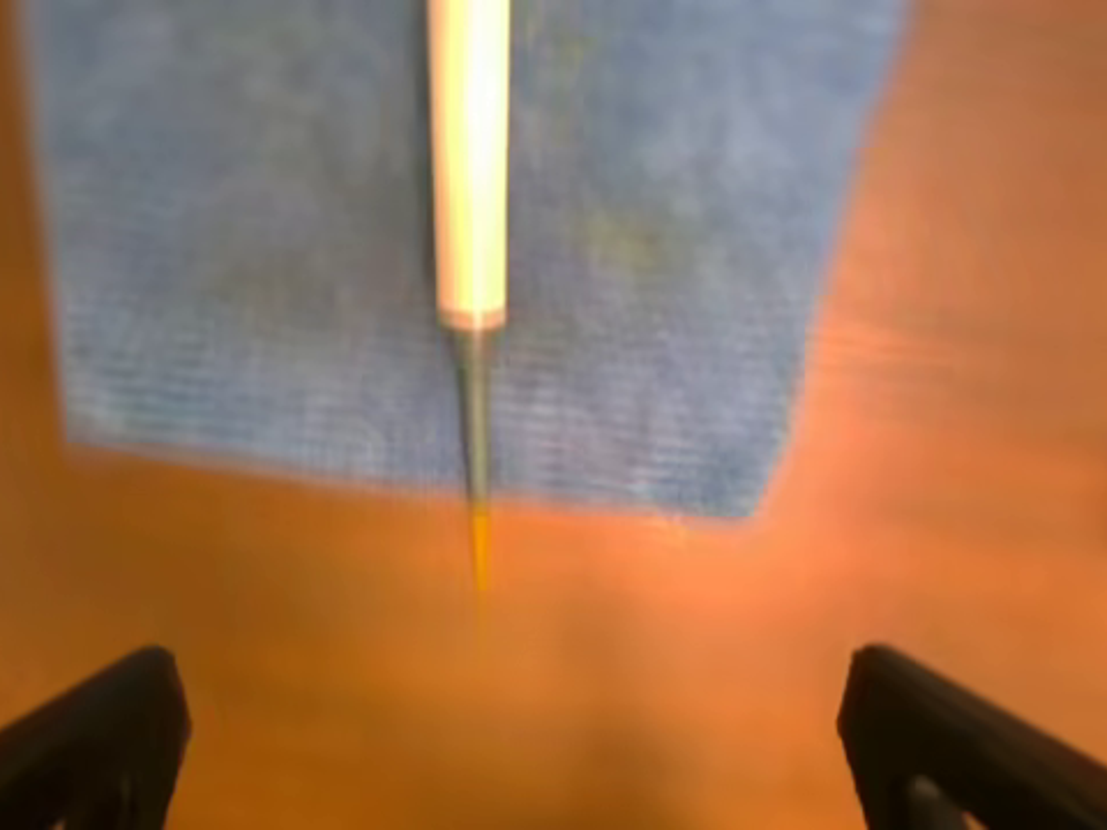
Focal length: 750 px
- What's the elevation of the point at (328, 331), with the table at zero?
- 0.000 m
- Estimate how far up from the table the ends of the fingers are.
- 0.215 m
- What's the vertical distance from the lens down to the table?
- 0.293 m
